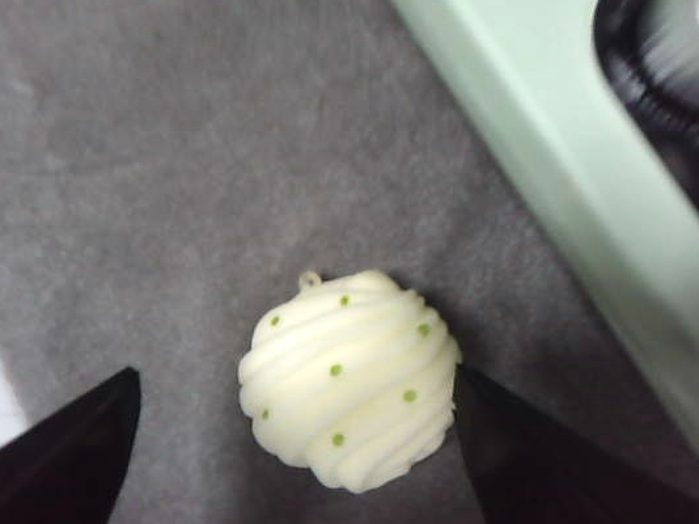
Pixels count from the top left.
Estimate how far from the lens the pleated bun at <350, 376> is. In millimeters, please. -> 139
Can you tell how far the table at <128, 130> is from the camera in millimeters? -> 181
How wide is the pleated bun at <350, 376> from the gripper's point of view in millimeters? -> 54
